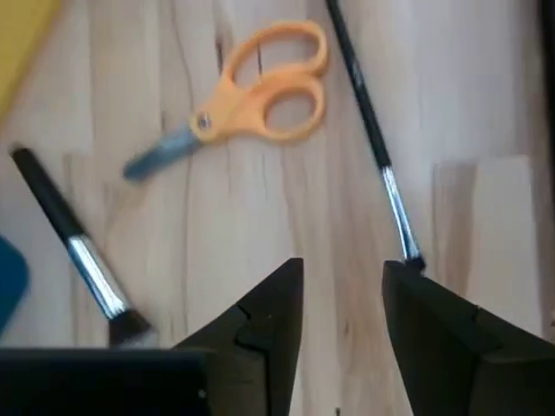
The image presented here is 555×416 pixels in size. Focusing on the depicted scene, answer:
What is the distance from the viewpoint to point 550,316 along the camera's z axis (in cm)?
14.8

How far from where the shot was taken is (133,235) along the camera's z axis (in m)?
0.209

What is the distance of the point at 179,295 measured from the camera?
0.656 ft

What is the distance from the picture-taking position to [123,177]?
212mm

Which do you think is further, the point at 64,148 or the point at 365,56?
the point at 64,148

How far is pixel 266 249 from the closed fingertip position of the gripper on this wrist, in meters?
0.083

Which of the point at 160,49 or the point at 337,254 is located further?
the point at 160,49

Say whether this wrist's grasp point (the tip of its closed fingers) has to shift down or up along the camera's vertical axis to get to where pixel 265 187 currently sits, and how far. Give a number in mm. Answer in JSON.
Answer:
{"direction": "up", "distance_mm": 29}

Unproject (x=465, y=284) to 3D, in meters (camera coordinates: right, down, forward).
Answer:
(0.083, 0.034, 0.159)

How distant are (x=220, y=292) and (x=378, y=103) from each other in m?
0.121

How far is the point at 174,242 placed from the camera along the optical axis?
202 millimetres

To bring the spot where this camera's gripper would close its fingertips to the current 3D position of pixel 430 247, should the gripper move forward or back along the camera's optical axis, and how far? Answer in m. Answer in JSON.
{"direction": "forward", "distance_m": 0.056}

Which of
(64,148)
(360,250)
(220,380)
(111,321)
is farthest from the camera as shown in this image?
(64,148)

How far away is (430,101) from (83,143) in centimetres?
18.7

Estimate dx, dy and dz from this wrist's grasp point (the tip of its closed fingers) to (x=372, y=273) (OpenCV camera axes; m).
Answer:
(0.024, 0.011, 0.063)

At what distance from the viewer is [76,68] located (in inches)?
8.81

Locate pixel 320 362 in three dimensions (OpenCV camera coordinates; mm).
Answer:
(21, 74, 177)

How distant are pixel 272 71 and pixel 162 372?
0.169m

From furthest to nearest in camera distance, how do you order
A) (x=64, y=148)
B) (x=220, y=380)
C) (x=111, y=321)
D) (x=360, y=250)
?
(x=64, y=148) → (x=111, y=321) → (x=360, y=250) → (x=220, y=380)

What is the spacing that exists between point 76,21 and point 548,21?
0.798 ft

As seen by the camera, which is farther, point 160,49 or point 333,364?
point 160,49

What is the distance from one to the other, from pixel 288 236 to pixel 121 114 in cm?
11.6

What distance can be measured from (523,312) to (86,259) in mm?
214

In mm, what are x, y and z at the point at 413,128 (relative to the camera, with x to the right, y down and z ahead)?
(63, -36, 168)

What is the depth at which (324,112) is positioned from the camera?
17.9 centimetres

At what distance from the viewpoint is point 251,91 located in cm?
18.5

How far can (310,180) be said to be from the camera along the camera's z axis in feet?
0.595
